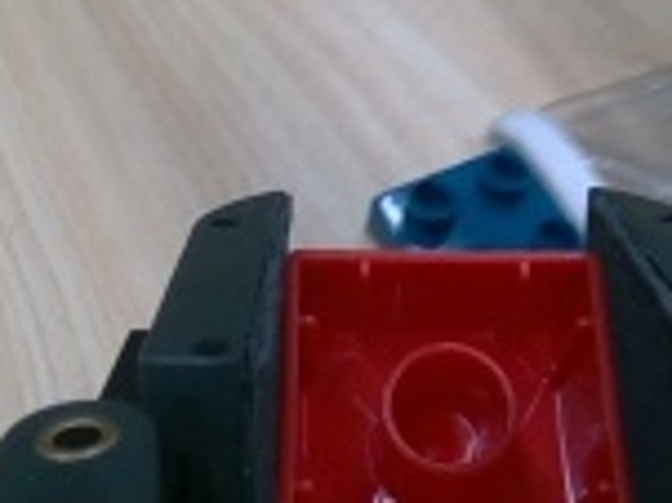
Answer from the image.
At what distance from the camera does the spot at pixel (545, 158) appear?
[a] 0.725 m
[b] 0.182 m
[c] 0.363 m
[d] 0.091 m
[b] 0.182 m

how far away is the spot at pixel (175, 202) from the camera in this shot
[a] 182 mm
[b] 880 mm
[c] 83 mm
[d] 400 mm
[a] 182 mm

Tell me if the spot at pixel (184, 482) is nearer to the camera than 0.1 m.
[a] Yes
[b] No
[a] Yes

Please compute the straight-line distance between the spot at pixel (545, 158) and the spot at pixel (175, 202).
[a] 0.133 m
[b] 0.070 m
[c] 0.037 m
[b] 0.070 m

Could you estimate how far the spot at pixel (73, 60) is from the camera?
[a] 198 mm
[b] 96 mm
[a] 198 mm

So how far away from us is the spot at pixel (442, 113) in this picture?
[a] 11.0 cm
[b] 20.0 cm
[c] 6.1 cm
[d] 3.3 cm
[b] 20.0 cm

